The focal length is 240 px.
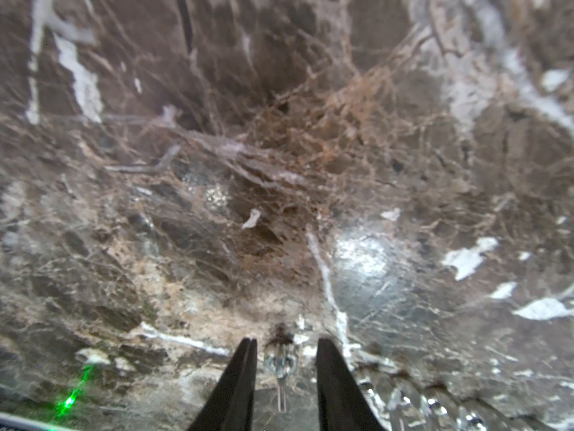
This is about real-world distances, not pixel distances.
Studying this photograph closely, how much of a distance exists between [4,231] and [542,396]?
25.6cm

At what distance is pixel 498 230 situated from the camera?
0.085 m

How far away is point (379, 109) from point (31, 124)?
4.09 inches

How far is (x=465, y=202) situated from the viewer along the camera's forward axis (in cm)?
8.1

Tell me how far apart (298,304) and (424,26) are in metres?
0.094

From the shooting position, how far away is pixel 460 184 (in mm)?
78

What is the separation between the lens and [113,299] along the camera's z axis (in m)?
0.103

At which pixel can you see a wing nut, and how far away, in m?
(280, 364), 0.118 m

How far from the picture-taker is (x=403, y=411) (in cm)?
13.5

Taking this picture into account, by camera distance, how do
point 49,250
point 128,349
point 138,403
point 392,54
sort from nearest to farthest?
point 392,54 → point 49,250 → point 128,349 → point 138,403

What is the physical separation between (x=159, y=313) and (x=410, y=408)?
0.141 m

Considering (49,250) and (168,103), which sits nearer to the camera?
(168,103)

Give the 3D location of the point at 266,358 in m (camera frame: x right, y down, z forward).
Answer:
(-0.010, 0.065, 0.117)

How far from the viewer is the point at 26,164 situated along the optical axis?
0.256 feet

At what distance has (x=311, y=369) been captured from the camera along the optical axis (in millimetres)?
120

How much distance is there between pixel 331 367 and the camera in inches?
3.01

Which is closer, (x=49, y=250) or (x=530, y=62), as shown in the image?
(x=530, y=62)

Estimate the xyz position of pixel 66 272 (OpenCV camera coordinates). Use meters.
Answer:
(-0.089, 0.021, 0.097)
